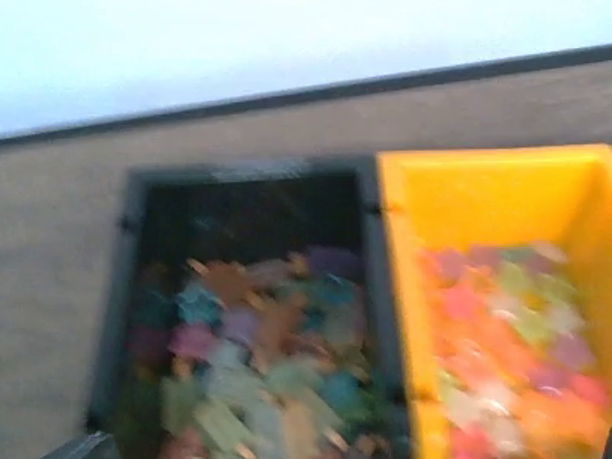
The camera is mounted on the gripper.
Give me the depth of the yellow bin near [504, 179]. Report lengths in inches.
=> 11.3 inches
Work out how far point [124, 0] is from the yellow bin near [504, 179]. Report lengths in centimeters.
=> 26.3 centimeters
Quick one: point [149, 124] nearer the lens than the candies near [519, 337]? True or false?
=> false
